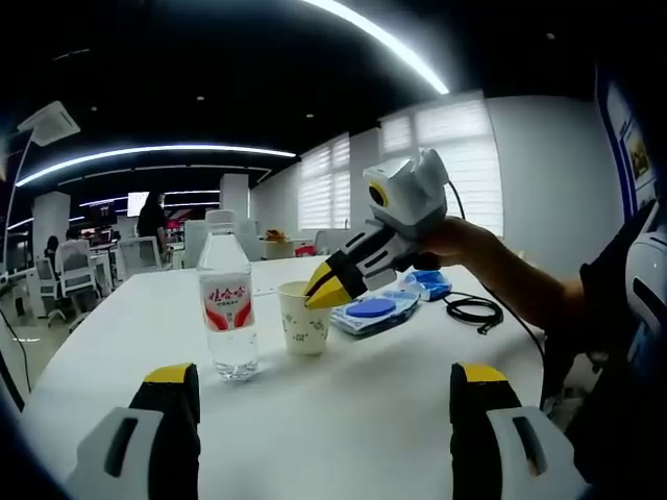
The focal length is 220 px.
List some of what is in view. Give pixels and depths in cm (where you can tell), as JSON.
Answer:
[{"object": "clear water bottle", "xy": [229, 313]}, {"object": "coiled black cable", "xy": [474, 310]}, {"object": "blue round lid", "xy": [370, 310], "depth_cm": 37.4}, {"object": "white paper cup", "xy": [302, 325], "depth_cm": 24.2}, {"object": "white table", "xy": [344, 427], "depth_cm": 14.4}]

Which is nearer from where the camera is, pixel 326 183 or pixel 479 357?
pixel 479 357

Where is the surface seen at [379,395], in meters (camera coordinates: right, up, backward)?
(0.047, -0.126, -0.184)

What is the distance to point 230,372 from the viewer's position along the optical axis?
194mm

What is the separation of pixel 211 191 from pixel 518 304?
249.65 inches

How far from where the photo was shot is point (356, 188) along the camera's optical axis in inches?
129.20

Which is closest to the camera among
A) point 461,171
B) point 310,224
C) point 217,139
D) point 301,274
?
point 301,274

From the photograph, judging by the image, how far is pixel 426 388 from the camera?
186 millimetres

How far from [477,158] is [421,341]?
2433mm

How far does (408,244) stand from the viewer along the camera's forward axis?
0.21m

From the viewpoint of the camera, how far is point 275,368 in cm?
22.9

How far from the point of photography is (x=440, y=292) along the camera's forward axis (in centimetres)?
47.7

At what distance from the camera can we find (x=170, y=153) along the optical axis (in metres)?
3.19

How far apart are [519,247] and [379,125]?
2.49 meters

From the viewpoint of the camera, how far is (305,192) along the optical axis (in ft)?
14.55

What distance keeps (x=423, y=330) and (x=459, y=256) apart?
14.8 cm

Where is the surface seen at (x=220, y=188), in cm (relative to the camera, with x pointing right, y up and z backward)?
(-291.5, 202.1, -505.5)

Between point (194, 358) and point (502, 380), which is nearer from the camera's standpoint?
point (502, 380)
